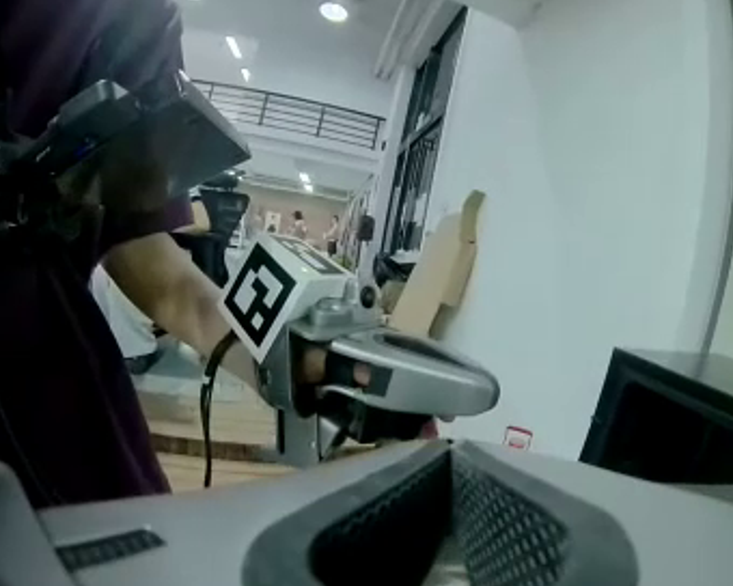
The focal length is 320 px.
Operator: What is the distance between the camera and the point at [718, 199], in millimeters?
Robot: 533 mm
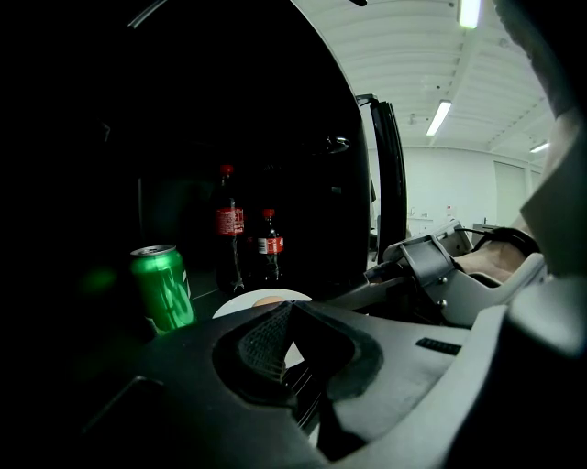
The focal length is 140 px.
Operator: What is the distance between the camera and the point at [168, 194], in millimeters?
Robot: 215 mm
